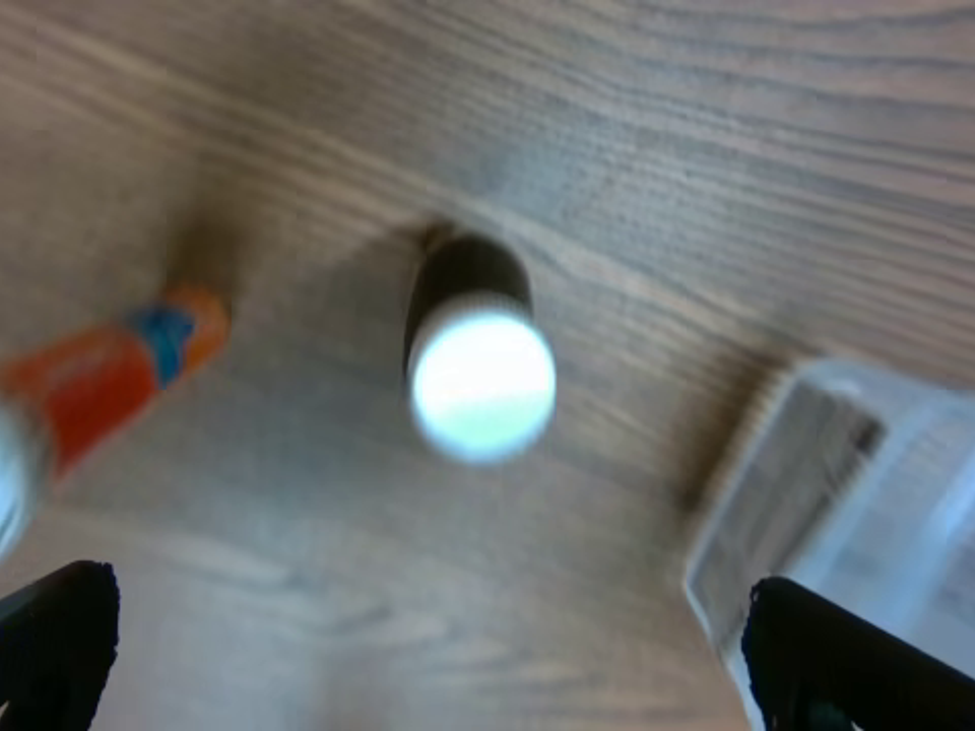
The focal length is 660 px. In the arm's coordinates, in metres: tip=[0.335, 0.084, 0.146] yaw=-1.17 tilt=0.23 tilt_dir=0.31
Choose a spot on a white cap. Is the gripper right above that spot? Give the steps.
White cap: pixel (482, 372)
Going straight down, the gripper lands at: (419, 364)
Gap right in the image ≈ 0.011 m
Gap up in the image ≈ 0.024 m
Image right, in the arm's axes = (cos(yaw), sin(yaw)) = (cos(-1.17), sin(-1.17)) = (0.390, -0.921)
Image up, in the arm's axes = (-sin(yaw), cos(yaw)) = (0.921, 0.390)
Move = gap right × image right + gap up × image up = 0.011 × (0.390, -0.921) + 0.024 × (0.921, 0.390) = (0.026, -0.001) m
Goal = tip + move = (0.335, 0.084) + (0.026, -0.001) = (0.361, 0.083) m
Length of the move = √(0.026² + (-0.001)²) = 0.026 m
Lined up (within 0.02 m)? 0.026 ≥ 0.02, so no
